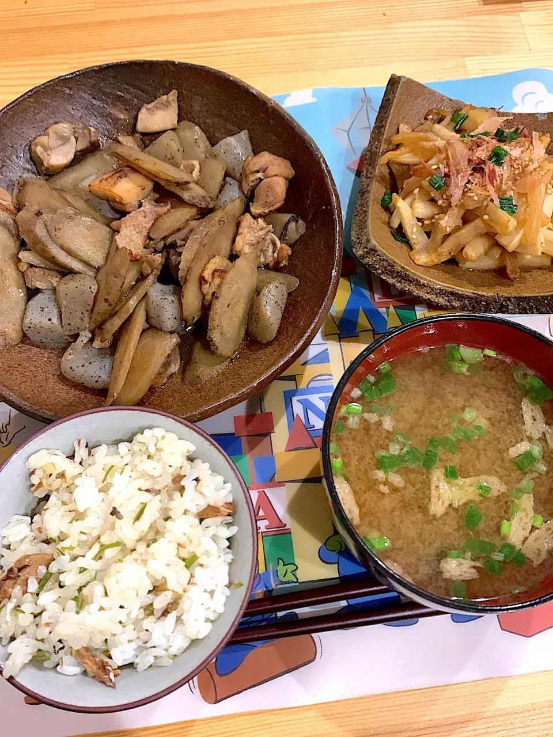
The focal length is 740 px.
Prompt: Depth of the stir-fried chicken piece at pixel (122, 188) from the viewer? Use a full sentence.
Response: Relative to the camera, the stir-fried chicken piece at pixel (122, 188) sits at a depth of 43.9 centimeters.

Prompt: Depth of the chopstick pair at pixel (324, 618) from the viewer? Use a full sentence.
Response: Relative to the camera, the chopstick pair at pixel (324, 618) sits at a depth of 39.0 centimeters.

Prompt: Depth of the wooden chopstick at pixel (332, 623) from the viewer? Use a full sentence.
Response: Relative to the camera, the wooden chopstick at pixel (332, 623) sits at a depth of 38.6 centimeters.

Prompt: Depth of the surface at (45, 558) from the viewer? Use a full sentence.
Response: Relative to the camera, the surface at (45, 558) sits at a depth of 35.4 centimeters.

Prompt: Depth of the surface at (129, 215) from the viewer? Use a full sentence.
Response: Relative to the camera, the surface at (129, 215) sits at a depth of 43.5 centimeters.

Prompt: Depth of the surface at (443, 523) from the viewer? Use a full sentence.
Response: Relative to the camera, the surface at (443, 523) sits at a depth of 38.4 centimeters.

